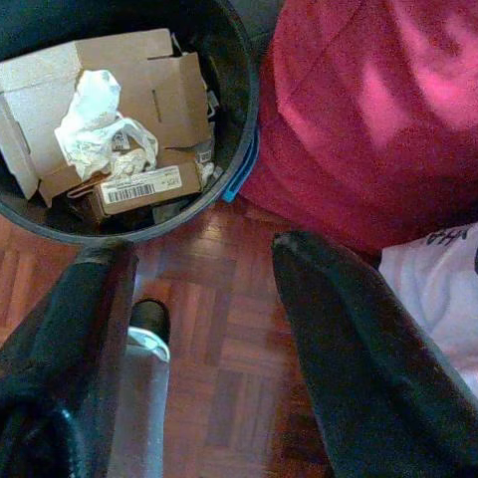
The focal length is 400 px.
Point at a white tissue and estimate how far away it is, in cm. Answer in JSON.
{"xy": [92, 121], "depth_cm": 49.7}
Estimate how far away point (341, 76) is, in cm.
29.4
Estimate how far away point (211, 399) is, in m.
0.645
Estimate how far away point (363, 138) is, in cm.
33.6
